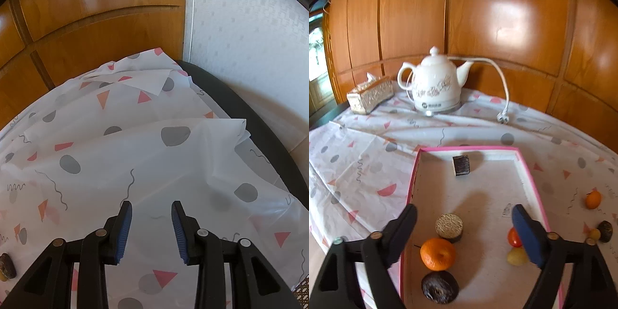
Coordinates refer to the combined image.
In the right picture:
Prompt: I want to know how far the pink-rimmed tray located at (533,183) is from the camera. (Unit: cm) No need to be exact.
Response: approximately 21 centimeters

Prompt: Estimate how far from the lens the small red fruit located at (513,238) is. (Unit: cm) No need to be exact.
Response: approximately 15 centimeters

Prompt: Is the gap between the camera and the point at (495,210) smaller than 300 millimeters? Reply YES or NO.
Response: YES

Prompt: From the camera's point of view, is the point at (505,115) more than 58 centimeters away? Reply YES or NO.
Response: NO

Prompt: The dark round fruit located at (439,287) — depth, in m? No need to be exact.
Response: approximately 0.10 meters

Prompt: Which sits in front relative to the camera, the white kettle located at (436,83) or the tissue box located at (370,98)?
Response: the white kettle

